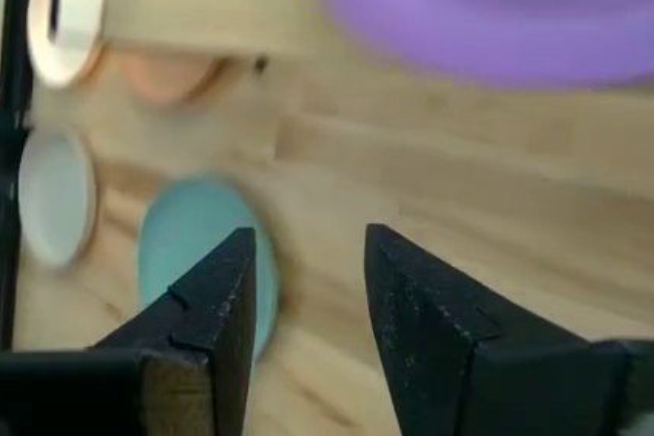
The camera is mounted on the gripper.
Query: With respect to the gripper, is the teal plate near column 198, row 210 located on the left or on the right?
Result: left
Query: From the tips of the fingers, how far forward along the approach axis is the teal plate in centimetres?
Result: 34.3
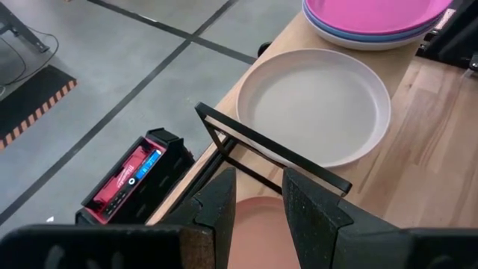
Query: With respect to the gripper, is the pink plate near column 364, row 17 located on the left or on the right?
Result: right
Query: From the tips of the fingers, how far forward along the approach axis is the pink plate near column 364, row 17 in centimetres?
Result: 30.1
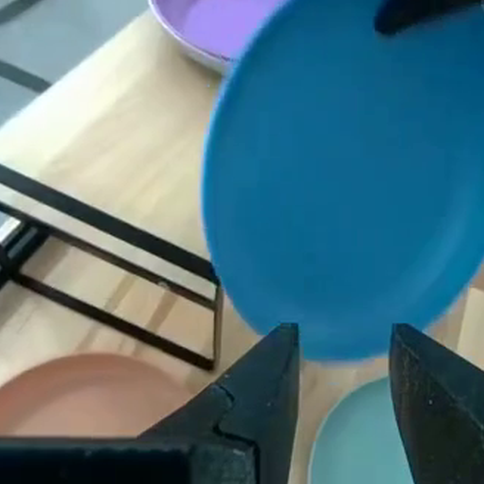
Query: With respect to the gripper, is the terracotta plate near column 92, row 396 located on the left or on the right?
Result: left
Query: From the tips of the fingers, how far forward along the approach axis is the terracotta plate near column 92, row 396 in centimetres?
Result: 22.9
